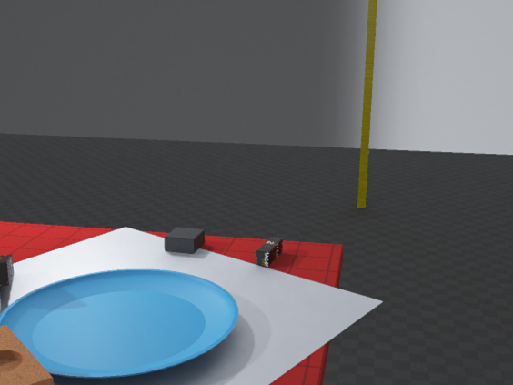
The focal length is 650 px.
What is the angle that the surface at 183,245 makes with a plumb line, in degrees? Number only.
0
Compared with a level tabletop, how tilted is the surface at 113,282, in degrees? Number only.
21
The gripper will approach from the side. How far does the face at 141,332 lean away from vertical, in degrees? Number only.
90
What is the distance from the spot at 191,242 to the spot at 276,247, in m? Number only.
0.115
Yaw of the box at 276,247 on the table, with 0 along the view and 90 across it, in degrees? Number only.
20
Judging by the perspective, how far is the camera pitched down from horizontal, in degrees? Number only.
15
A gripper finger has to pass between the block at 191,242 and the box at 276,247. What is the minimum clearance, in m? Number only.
0.092
